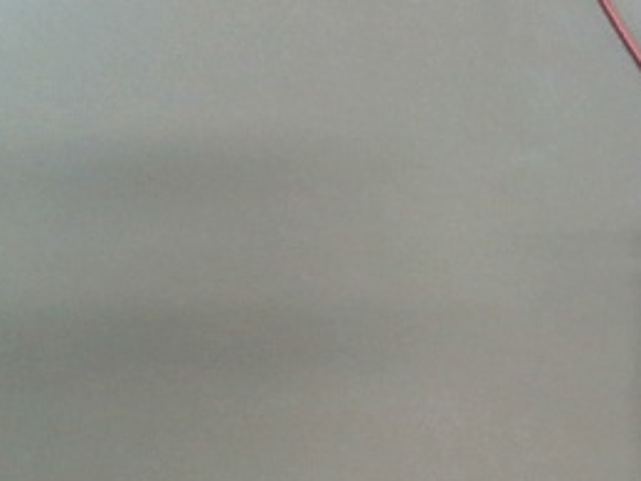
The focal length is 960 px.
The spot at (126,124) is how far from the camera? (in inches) 20.2 in
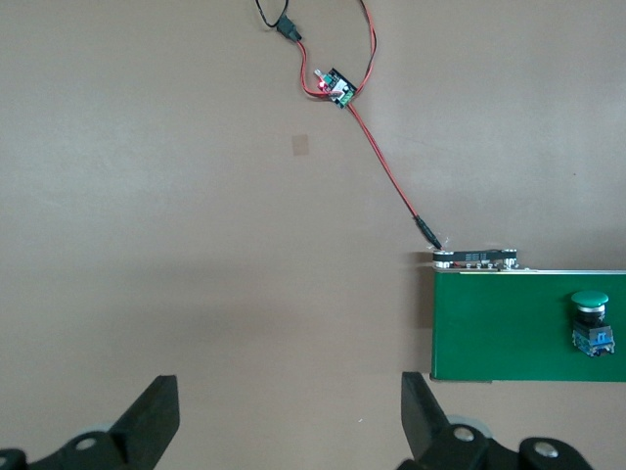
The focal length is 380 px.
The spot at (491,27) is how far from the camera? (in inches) 21.1 in
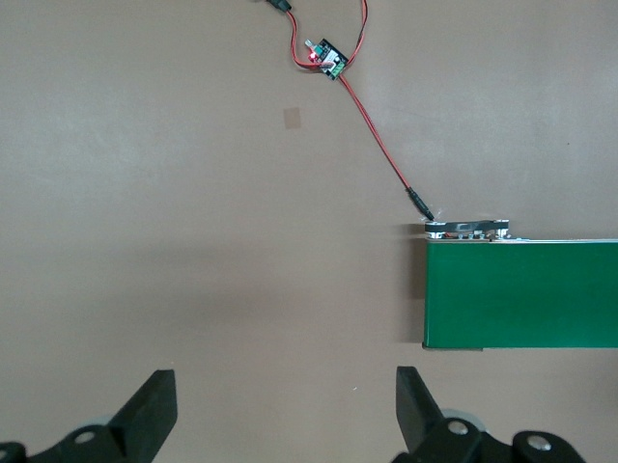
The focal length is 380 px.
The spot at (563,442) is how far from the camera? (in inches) 3.8 in
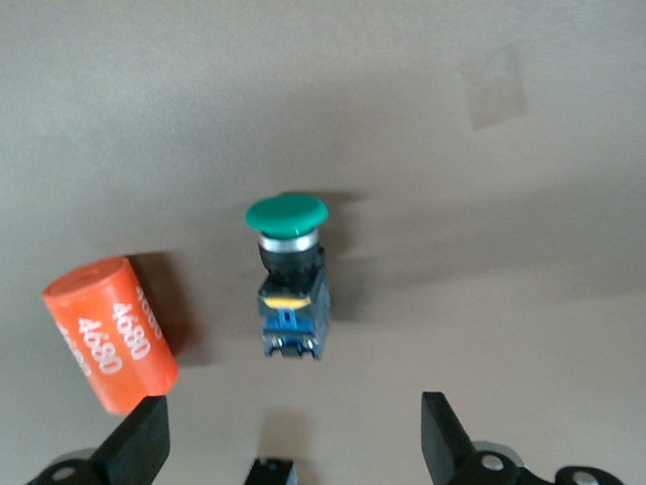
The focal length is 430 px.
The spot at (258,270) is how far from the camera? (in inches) 9.5 in
